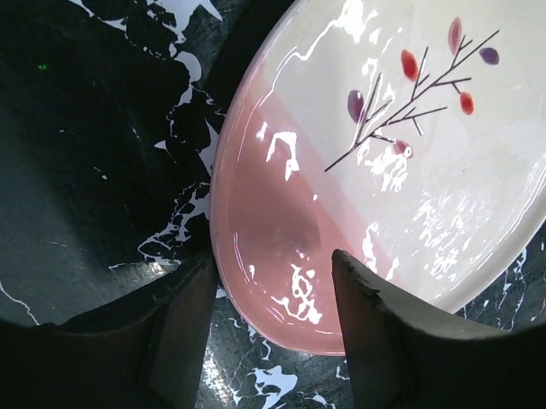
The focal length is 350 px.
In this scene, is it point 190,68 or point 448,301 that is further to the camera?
point 448,301

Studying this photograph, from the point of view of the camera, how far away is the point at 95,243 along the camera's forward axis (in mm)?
131

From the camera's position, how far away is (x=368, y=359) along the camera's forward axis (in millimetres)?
93

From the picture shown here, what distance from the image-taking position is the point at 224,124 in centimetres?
12.6

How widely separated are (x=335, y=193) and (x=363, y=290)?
2.42 inches

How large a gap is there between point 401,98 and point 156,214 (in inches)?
4.28

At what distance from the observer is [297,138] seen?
0.14m

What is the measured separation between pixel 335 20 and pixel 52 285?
141 millimetres

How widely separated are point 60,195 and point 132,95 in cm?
4.2

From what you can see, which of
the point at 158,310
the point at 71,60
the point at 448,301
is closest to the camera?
the point at 158,310

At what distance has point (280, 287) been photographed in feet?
0.54

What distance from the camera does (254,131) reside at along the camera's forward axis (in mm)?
128

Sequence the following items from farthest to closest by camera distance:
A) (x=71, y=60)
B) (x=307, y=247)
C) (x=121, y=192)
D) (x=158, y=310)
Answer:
(x=307, y=247) → (x=121, y=192) → (x=71, y=60) → (x=158, y=310)

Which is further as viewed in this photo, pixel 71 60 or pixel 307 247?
pixel 307 247

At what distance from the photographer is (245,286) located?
0.510 feet

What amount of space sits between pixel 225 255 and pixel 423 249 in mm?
114

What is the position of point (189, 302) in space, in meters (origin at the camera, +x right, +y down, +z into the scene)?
(-0.025, 0.029, 0.105)

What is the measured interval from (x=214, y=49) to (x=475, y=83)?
116 mm

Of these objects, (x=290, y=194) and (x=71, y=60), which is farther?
(x=290, y=194)

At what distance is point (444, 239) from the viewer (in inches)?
7.70

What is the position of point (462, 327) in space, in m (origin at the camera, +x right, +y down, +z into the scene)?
(0.038, 0.025, 0.069)

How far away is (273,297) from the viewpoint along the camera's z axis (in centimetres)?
16.5

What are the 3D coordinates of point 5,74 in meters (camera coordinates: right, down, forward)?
(-0.075, -0.037, 0.100)
